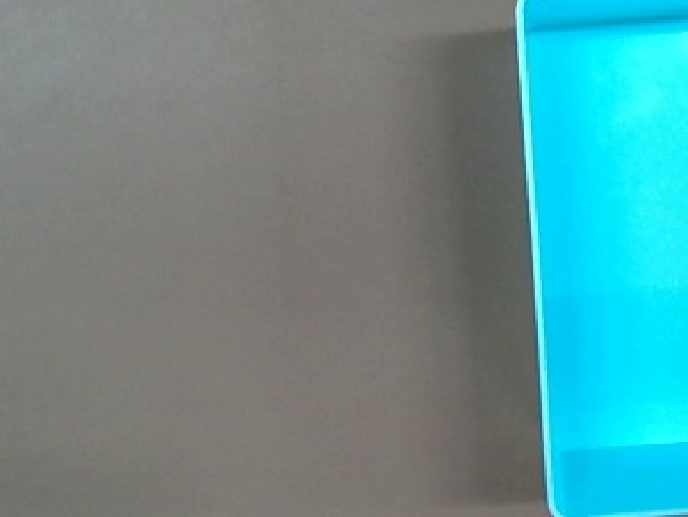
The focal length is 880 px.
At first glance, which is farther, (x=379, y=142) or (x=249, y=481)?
(x=249, y=481)

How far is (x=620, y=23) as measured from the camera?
568 mm

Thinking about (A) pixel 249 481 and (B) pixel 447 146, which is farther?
(A) pixel 249 481

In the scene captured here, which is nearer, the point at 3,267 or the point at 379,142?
the point at 379,142

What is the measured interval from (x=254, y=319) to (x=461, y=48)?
23.6cm

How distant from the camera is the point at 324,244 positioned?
0.62 meters

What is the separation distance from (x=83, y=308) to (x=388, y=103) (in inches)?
10.29

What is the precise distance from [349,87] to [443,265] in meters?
0.14

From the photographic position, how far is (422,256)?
61.2 cm

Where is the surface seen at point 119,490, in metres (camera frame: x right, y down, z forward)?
(-0.164, 0.172, 0.665)

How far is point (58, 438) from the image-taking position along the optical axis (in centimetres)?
66.7

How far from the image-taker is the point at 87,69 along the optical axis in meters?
0.63

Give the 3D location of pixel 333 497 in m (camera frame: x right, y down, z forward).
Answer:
(-0.007, 0.175, 0.643)

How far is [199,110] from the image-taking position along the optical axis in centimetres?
62.2

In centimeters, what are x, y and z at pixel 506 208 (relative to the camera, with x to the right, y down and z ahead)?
(11.2, -3.4, 59.9)

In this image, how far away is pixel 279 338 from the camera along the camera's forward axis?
0.63 m

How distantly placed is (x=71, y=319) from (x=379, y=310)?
221 millimetres

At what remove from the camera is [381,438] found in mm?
632

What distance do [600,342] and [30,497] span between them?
17.08 inches

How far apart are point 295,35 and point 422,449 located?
301mm

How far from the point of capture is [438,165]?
23.73 inches
